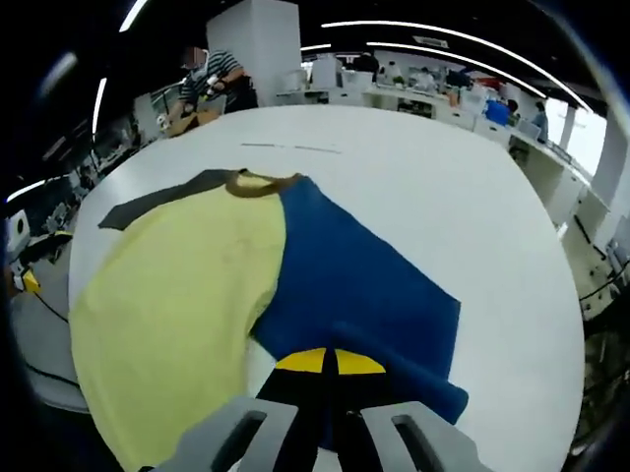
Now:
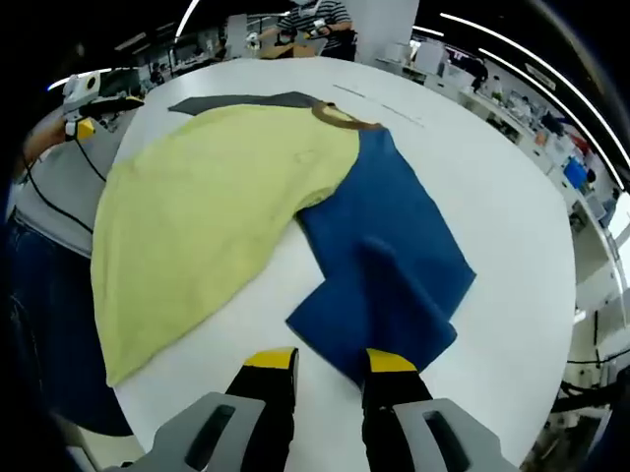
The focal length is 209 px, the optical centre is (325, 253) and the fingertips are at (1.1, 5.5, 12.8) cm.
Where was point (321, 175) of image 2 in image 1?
[258, 271]
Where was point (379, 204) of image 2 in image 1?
[331, 276]
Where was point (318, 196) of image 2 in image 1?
[263, 303]
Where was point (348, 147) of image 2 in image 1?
[274, 220]
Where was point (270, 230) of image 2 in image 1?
[231, 368]
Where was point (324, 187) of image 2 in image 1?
[265, 290]
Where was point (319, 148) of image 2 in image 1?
[245, 235]
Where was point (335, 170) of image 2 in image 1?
[269, 260]
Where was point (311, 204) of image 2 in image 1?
[260, 313]
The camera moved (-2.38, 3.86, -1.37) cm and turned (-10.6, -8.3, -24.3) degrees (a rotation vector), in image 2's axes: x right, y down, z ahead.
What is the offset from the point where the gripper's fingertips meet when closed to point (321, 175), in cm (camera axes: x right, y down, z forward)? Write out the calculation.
Same point in image 1: (258, 271)
Lens distortion: too large to triangulate
Estimated depth ≈ 18.4 cm
Right of the camera ≈ -0.4 cm
Down from the camera ≈ -7.2 cm
From the fingertips = (right, down, depth) - fingertips = (-0.4, -7.2, 18.4) - (1.1, 5.5, 12.8) = (-1.5, -12.7, 5.6) cm
Between the fingers? no
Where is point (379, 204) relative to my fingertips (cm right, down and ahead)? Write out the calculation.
Same point in image 1: (331, 276)
Lens distortion: too large to triangulate
Estimated depth ≈ 18.7 cm
Right of the camera ≈ 5.0 cm
Down from the camera ≈ -4.6 cm
From the fingertips = (right, down, depth) - fingertips = (5.0, -4.6, 18.7) - (1.1, 5.5, 12.8) = (3.9, -10.1, 5.9) cm
Between the fingers? no
